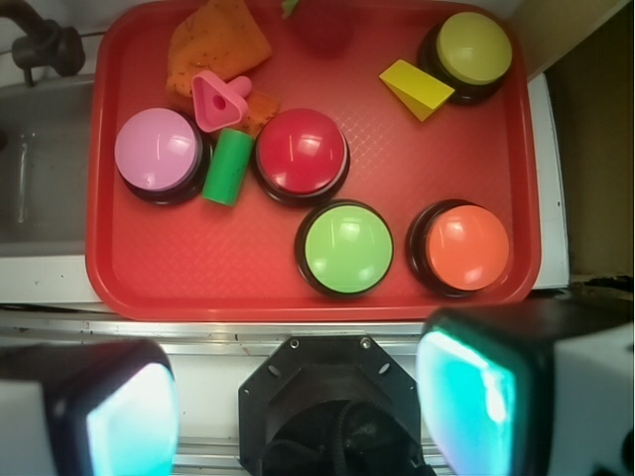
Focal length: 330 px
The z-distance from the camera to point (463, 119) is 30.4 cm.
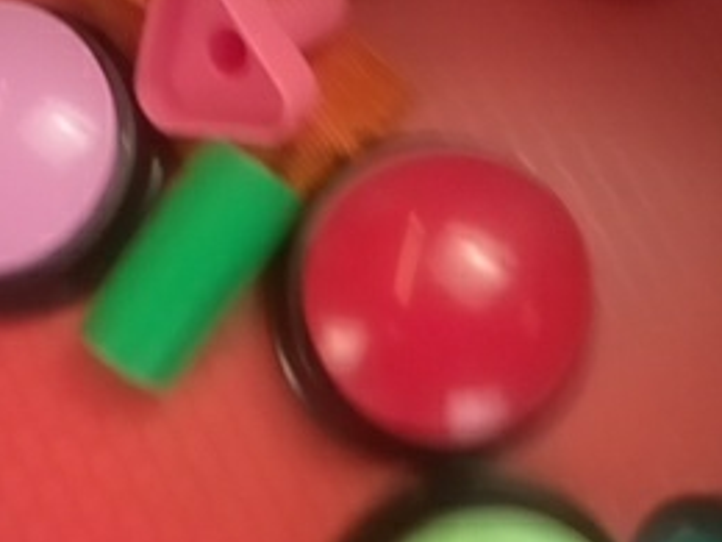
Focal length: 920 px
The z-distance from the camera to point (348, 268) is 22.1 cm.
